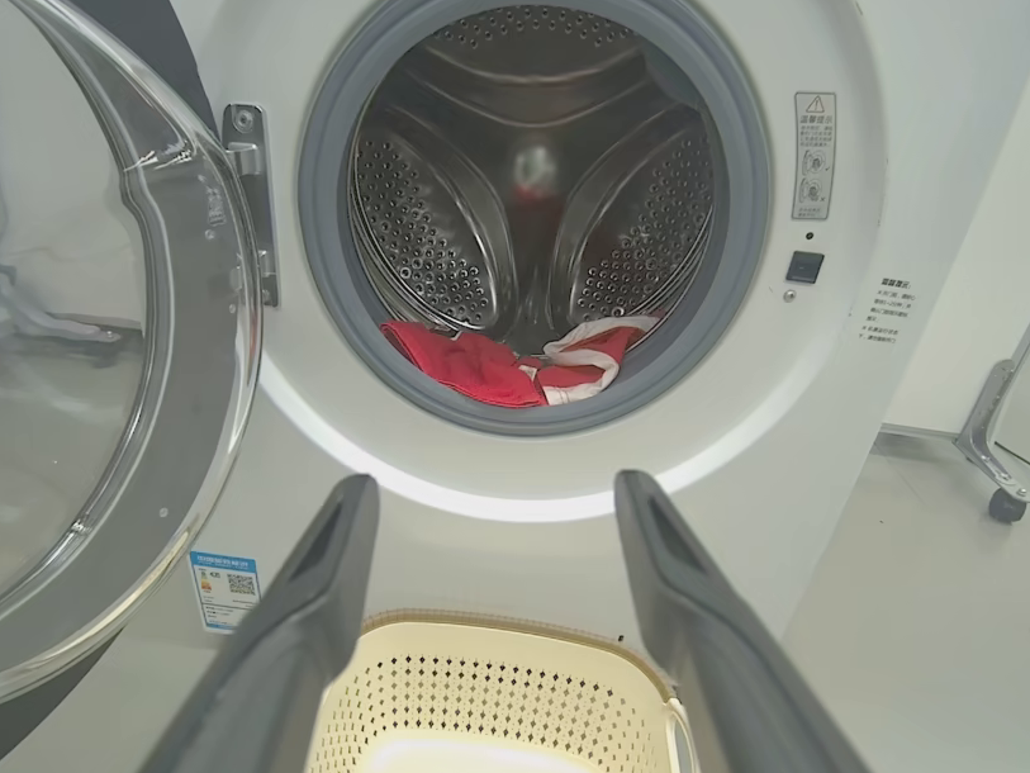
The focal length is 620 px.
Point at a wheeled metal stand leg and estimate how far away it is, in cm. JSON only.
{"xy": [1011, 497], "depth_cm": 93.6}
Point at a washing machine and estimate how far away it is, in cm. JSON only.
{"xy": [60, 259], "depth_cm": 26.1}
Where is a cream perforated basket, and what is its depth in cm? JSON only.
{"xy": [499, 725], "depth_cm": 52.2}
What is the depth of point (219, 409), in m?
0.306
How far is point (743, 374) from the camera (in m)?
0.444
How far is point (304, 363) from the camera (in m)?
0.464
